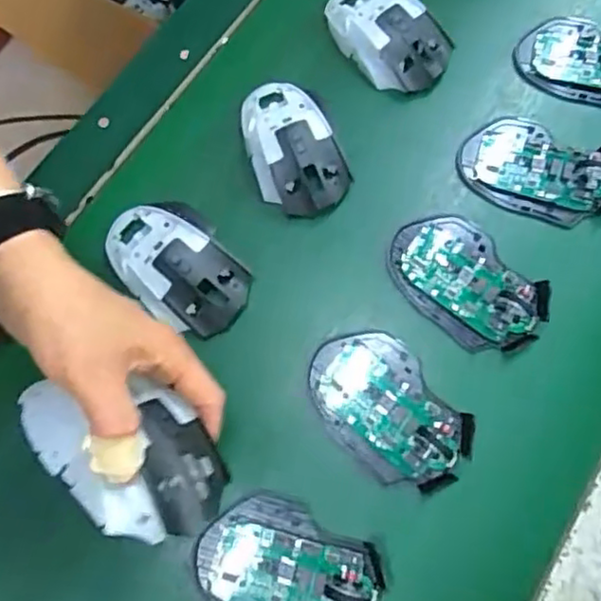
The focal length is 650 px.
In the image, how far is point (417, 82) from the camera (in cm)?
48.9

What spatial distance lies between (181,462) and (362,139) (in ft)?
0.947

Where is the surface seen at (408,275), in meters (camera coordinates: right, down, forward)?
(0.077, -0.019, 0.460)

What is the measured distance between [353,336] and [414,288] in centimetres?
5.5

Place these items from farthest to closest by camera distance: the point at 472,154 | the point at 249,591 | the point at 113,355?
the point at 472,154 → the point at 249,591 → the point at 113,355

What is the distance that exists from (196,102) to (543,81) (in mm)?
307

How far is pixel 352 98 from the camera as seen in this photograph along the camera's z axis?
51.5 centimetres

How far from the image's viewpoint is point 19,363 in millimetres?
553

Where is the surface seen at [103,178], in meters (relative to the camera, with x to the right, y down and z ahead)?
(-0.151, -0.096, 0.505)

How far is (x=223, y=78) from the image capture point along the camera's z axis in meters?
0.592

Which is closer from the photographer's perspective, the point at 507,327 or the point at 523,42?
the point at 507,327

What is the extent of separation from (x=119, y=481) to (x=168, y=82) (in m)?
0.339

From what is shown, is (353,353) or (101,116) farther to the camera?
(101,116)

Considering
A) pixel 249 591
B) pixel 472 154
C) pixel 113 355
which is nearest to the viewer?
pixel 113 355

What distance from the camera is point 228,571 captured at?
429mm

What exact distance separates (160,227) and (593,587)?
1.174ft

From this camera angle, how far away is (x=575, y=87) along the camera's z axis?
0.484 meters

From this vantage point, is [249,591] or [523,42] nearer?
[249,591]

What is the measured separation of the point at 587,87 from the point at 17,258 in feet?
1.385

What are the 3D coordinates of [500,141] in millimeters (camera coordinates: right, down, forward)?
(153, -121, 477)

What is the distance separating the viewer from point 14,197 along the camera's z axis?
12.94 inches

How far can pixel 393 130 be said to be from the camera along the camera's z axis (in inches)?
19.68

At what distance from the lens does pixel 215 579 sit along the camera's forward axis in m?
0.431
